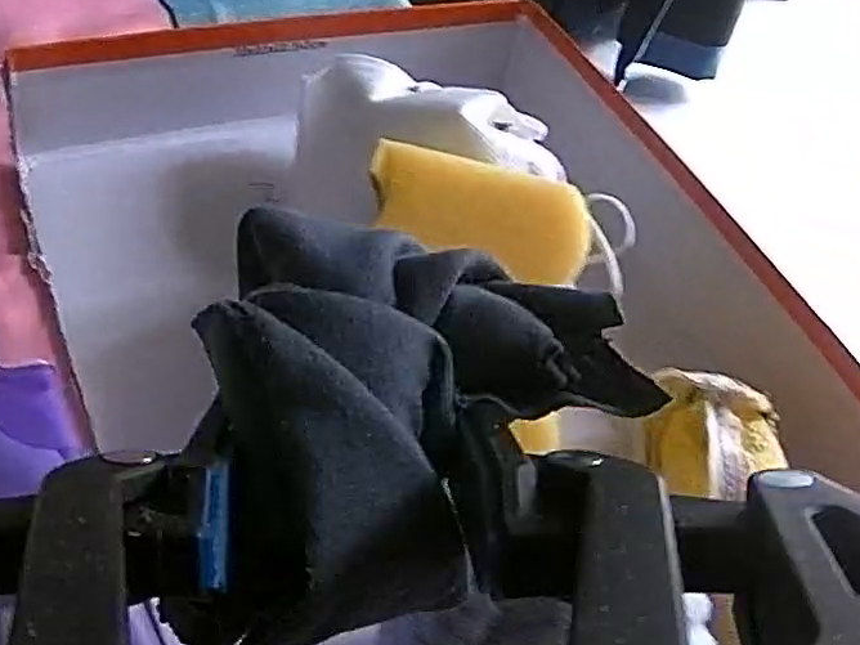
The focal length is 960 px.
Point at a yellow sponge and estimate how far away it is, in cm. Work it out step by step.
Pixel: (486, 206)
Opposite edges: (374, 189), (597, 246)
Span in the image = √((597 - 374)² + (246 - 189)²) = 230 px
True span ≈ 7.0 cm
Distance from the camera = focal length × true span / span in the image = 960 × 7.0 / 230 = 29.2 cm
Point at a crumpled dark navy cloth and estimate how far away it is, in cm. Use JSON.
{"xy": [383, 361], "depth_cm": 12.8}
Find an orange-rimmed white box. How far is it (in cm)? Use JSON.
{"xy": [699, 261], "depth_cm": 33.2}
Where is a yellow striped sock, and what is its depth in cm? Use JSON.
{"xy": [717, 419], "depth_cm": 25.9}
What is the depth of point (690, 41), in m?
1.10
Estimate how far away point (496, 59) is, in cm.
41.5
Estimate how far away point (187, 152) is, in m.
0.37
